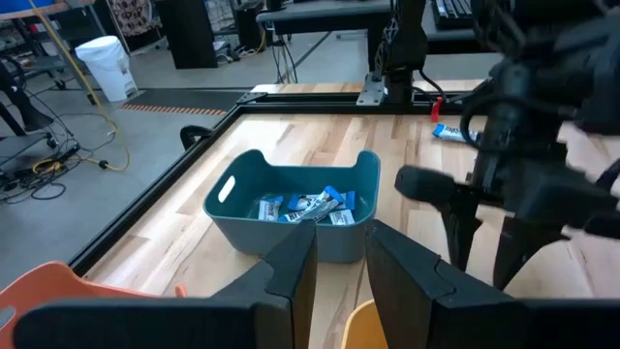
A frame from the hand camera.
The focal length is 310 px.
[request] Who's farther from the camera here, pixel x=399, y=134 or pixel x=179, y=274?
[reply] pixel x=399, y=134
[request] Who's farther from the camera here, pixel x=245, y=16 or pixel x=551, y=264?
[reply] pixel x=245, y=16
[request] Who's farther from the camera here, pixel x=54, y=241 or pixel x=87, y=182?
[reply] pixel x=87, y=182
[request] I want to know how far pixel x=209, y=57 is from the camera. A rough figure will do.
[reply] roughly 392 cm
